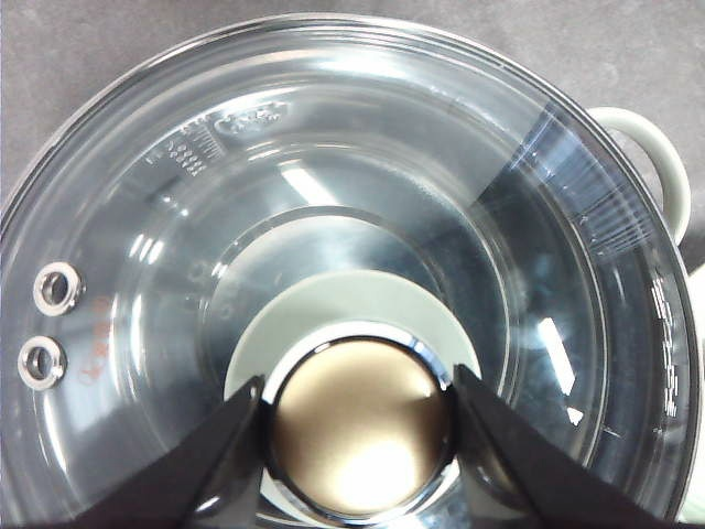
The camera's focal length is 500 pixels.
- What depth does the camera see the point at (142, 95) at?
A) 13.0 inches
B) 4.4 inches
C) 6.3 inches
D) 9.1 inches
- C)
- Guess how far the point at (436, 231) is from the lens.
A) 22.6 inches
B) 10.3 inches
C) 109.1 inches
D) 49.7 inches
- B)
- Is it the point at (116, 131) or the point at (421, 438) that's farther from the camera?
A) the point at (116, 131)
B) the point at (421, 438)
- A)
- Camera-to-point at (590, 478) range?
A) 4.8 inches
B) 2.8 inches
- B)
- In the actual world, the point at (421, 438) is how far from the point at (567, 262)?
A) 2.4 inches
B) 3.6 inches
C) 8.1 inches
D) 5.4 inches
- D)
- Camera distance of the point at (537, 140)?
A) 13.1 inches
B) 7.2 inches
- B)
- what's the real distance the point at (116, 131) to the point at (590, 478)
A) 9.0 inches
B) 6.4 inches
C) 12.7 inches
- B)
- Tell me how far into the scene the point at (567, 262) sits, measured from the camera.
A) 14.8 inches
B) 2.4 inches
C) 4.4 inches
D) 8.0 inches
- D)
